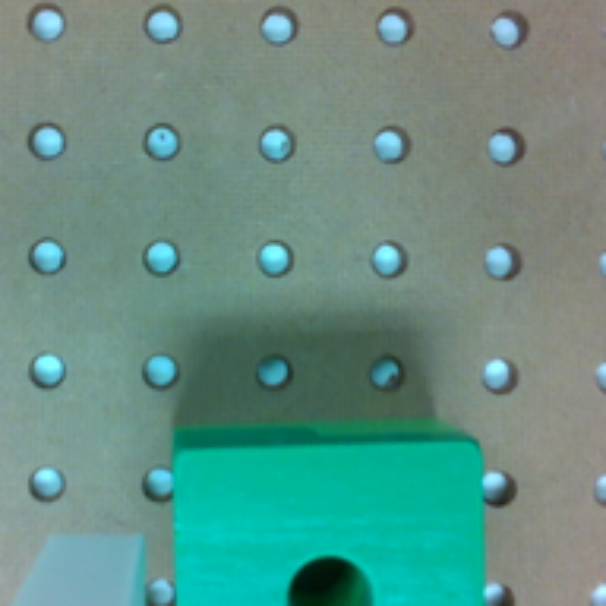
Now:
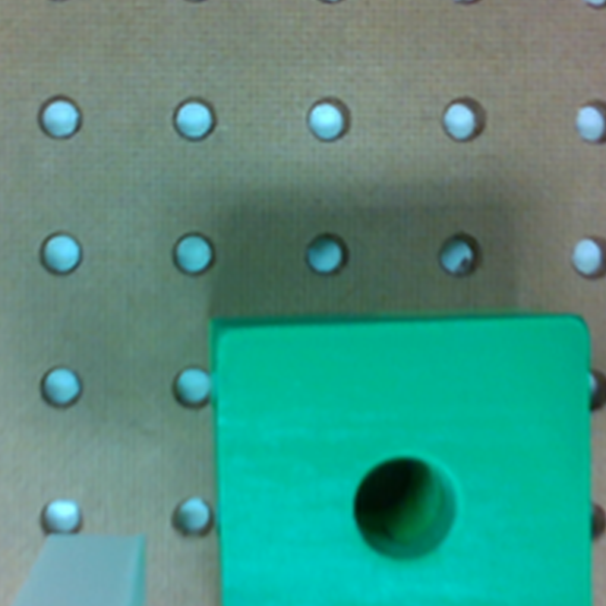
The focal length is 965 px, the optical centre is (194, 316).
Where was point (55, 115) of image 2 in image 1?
[43, 253]
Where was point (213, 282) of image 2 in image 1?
[177, 395]
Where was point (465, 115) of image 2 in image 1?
[391, 254]
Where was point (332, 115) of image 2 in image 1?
[279, 254]
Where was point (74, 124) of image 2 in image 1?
[59, 262]
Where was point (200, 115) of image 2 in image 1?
[166, 253]
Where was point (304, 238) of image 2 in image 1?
[255, 358]
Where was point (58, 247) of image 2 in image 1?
[45, 365]
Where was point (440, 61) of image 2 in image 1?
[369, 210]
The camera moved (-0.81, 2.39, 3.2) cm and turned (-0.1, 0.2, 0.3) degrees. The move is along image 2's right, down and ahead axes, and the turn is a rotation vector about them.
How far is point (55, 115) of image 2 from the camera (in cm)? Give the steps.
Match in image 1: (43, 253)
Lens distortion: small
Without the rotation = (43, 253) rotated by (0.1, -0.2, -0.3) degrees = (39, 252)
Parallax in y = 252 - 115 = 137 px
Pixels from centre = 252 - 316 = -64 px
Depth = (focal length * move down - pixels from centre * move ahead) / parallax = (965 * 2.39 - (-64) * 3.2) / 137 = (2306.35 - (-204.8)) / 137 = 2511.15 / 137 = 18.3 cm
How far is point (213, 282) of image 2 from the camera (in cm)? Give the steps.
Match in image 1: (177, 395)
Lens distortion: small
Without the rotation = (177, 395) rotated by (0.1, -0.2, -0.3) degrees = (174, 393)
Parallax in y = 393 - 282 = 111 px
Pixels from centre = 393 - 316 = 77 px
Depth = (focal length * move down - pixels from centre * move ahead) / parallax = (965 * 2.39 - 77 * 3.2) / 111 = (2306.35 - 246.4) / 111 = 2059.95 / 111 = 18.6 cm
